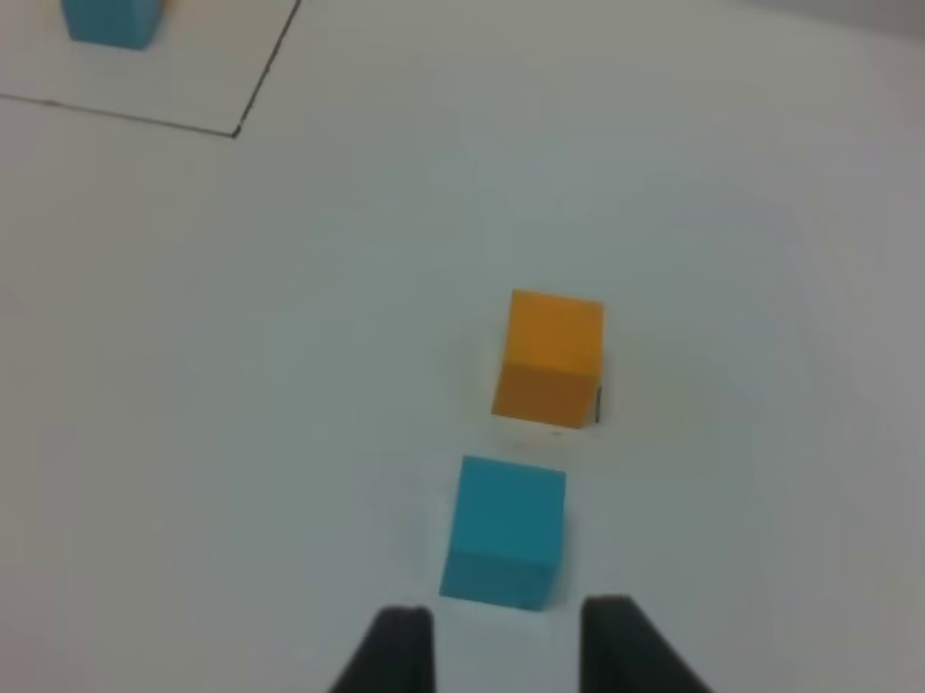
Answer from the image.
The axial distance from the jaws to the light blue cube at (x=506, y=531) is 21.5cm.
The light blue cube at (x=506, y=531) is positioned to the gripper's right.
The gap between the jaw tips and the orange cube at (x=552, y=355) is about 29.6cm.
